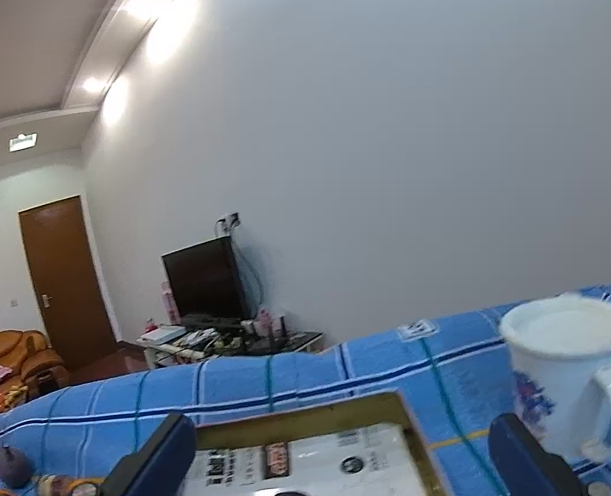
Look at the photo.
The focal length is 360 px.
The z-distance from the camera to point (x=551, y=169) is 0.86 m.
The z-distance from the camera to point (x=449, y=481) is 0.19 m.
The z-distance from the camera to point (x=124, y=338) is 4.03 m.
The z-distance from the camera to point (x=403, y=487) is 0.19 m.
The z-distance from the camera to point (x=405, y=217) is 1.24 m.
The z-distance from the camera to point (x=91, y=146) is 3.59 m.
